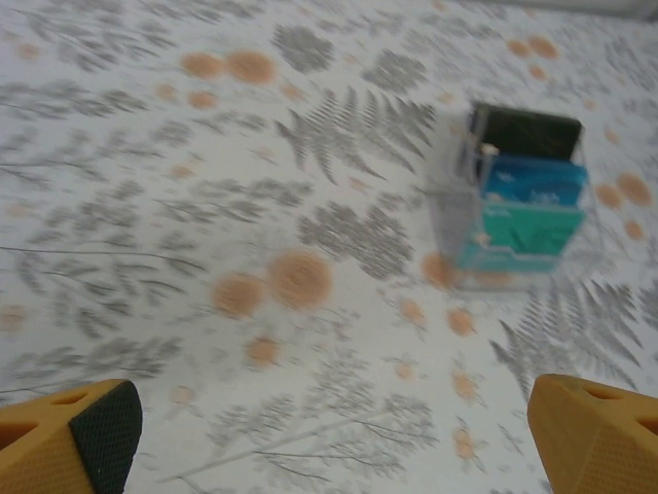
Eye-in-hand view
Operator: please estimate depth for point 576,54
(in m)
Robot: 0.491 m.
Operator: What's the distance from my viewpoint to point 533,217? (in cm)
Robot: 27.9 cm.
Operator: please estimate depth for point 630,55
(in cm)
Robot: 52.5 cm.
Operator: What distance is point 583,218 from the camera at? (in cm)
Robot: 28.9 cm.
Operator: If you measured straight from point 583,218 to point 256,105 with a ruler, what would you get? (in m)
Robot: 0.261 m.
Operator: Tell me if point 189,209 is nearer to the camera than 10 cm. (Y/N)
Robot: N.
